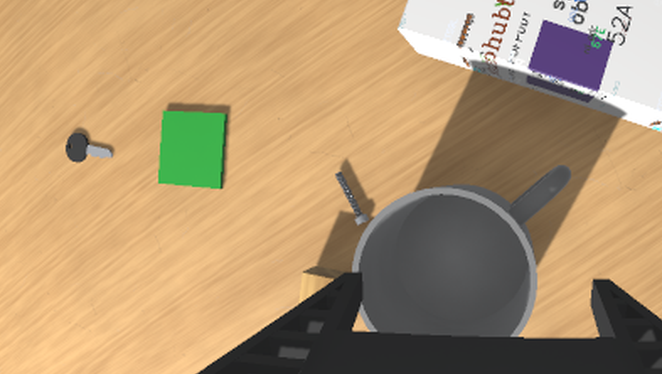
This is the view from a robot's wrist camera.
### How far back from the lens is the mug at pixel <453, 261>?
about 37.1 cm

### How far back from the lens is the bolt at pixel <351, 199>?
about 38.7 cm

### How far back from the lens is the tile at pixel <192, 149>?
about 42.1 cm

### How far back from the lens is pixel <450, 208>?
about 37.1 cm

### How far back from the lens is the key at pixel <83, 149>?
about 45.0 cm

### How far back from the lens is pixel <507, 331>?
about 29.2 cm

